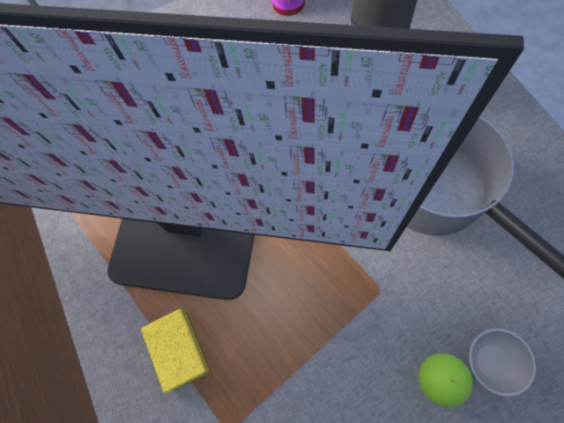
Prompt: Which one's further back, the bowl at (501, 362) or the monitor at (232, 130)?
Response: bowl

Prompt: What's the distance between the bowl at (501, 362) and the monitor at (232, 130)? Give it in inches. Number only.
Response: 20.0

Prompt: In terms of depth, which comes first from the camera: the point at (377, 122) or the point at (434, 387)?
Response: point at (377, 122)

Prompt: Guess how far the sponge at (174, 351) is from the lens. Give it in inches. Number only.
Response: 23.3

Prompt: What's the z-distance of the point at (65, 369) from the camera? Give it in inches. Number only.
Response: 39.0

